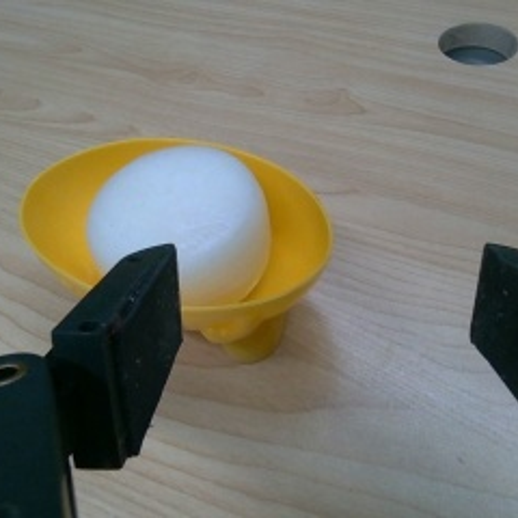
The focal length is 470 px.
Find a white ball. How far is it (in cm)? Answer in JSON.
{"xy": [182, 199], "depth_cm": 16.3}
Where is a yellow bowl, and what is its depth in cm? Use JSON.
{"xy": [242, 326], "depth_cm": 15.7}
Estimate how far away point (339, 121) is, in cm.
27.8
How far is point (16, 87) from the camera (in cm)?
33.9
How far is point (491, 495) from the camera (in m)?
0.16
